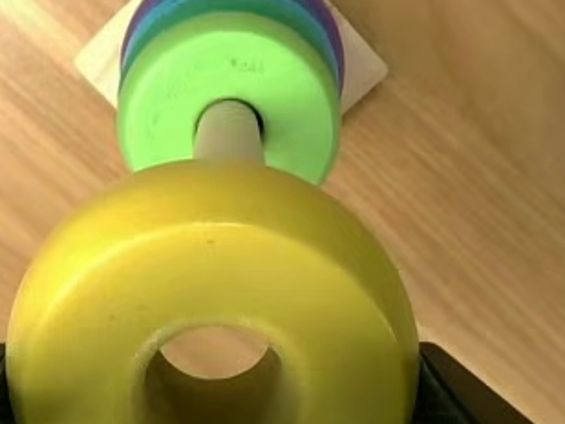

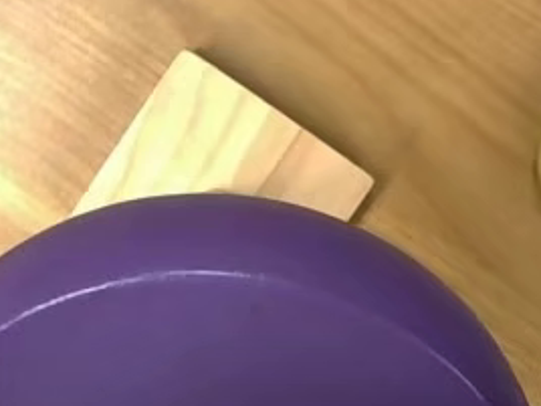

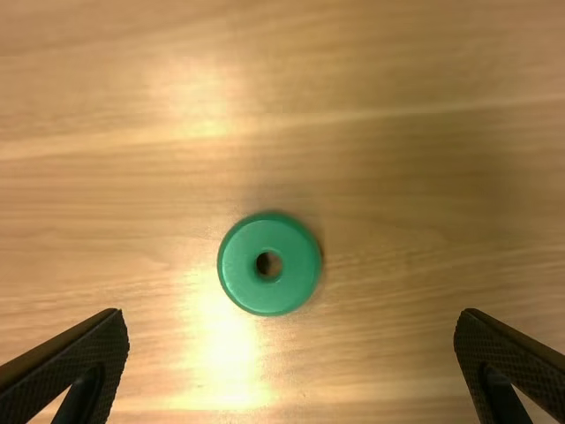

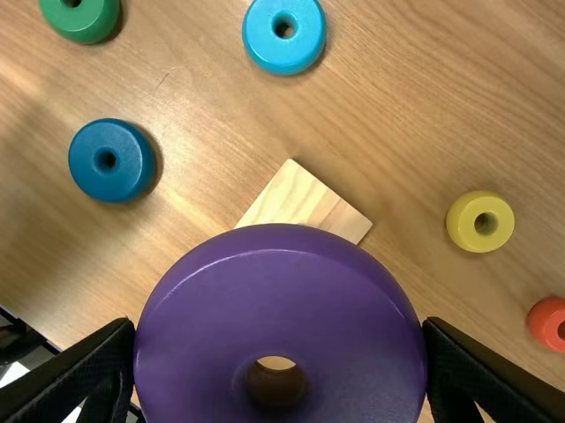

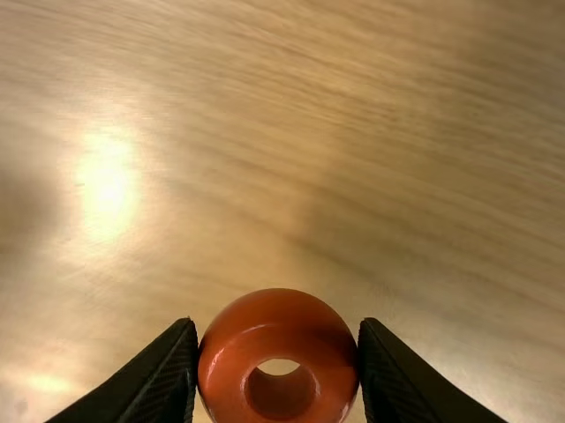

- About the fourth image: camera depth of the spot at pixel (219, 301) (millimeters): 79
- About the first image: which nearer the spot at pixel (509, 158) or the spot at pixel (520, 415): spot at pixel (520, 415)
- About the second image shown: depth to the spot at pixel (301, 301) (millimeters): 77
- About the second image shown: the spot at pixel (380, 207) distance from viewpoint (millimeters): 304
